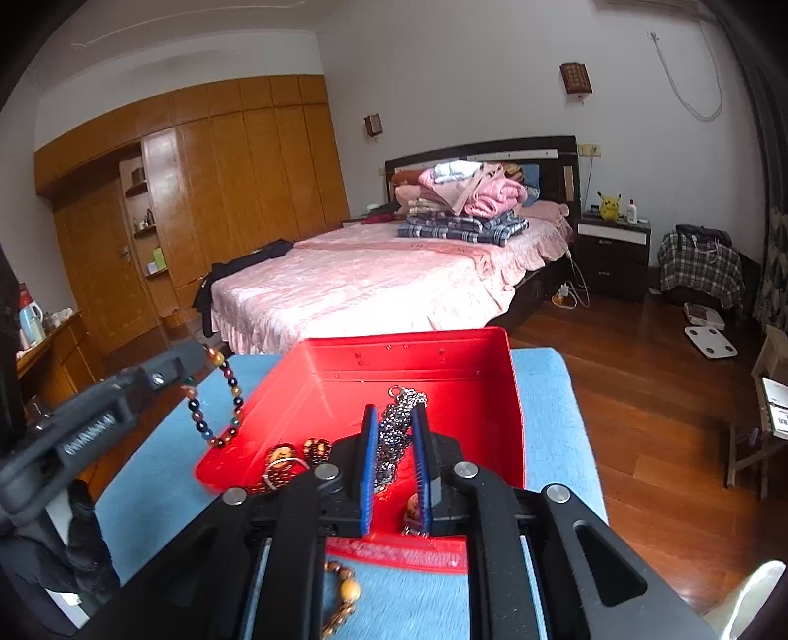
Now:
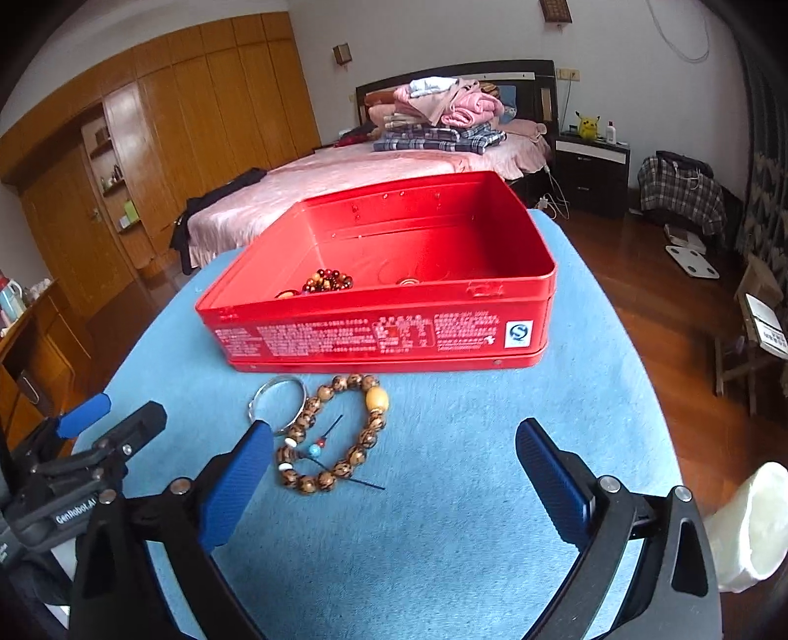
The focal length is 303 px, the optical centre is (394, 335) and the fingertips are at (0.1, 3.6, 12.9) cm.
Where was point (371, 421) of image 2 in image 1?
[343, 609]
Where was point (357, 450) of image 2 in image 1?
[329, 627]
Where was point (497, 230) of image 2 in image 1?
[499, 398]
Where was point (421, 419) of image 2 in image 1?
[386, 610]
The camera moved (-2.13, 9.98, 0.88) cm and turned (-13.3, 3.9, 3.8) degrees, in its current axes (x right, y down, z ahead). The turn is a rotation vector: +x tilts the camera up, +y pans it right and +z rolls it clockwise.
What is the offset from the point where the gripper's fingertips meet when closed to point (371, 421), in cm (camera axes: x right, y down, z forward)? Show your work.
In image 1: (343, 609)
Lens distortion: too large to triangulate
Estimated depth ≈ 16.5 cm
Right of the camera = (x − centre x) × depth / focal length = (371 − 394) × 16.5 / 303 = -1.3 cm
Down from the camera = (y − centre y) × depth / focal length = (421 − 335) × 16.5 / 303 = 4.7 cm
From the fingertips = (right, down, depth) − fingertips = (-1.3, 4.7, 16.5) − (0.1, 3.6, 12.9) = (-1.4, 1.1, 3.6) cm
Between the fingers? no
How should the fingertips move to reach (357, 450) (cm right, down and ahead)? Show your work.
In image 1: (329, 627)
Lens distortion: too large to triangulate
Estimated depth ≈ 15.4 cm
Right of the camera ≈ -2.0 cm
Down from the camera ≈ 6.1 cm
From the fingertips = (right, down, depth) − fingertips = (-2.0, 6.1, 15.4) − (0.1, 3.6, 12.9) = (-2.1, 2.5, 2.5) cm
Between the fingers? no
